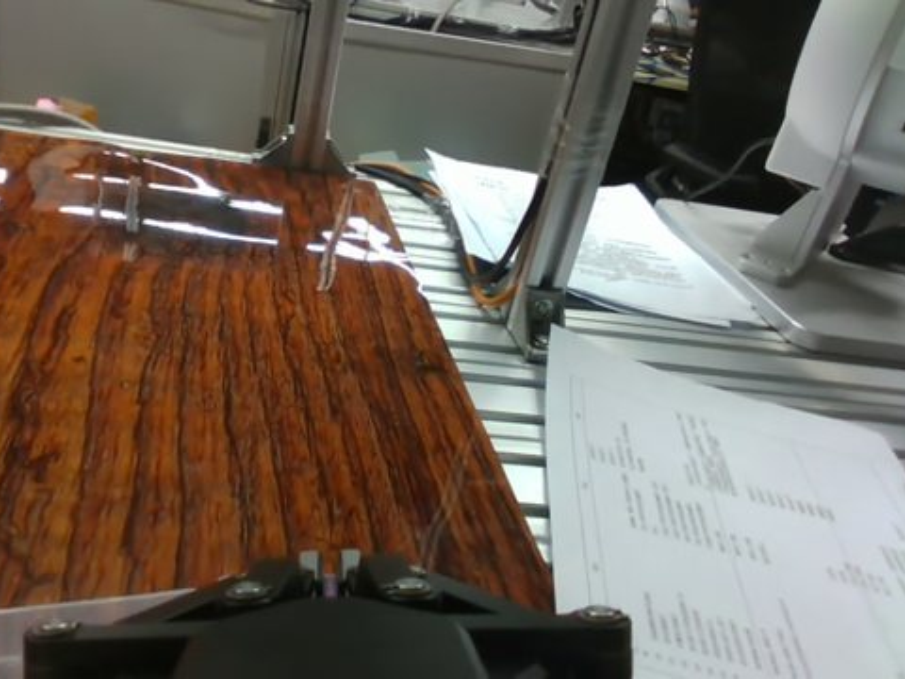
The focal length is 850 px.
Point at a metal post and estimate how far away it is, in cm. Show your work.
Pixel: (575, 172)
Edge pixels: (550, 166), (599, 180)
Apparent size = sqrt((599 - 550)^2 + (180 - 166)^2) = 51 px
Actual size: about 3.1 cm
Distance = focal length * actual size / apparent size = 850 * 3.1 / 51 = 51.7 cm
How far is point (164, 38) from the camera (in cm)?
202.6
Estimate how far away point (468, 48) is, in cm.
205.4
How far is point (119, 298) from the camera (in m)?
0.51
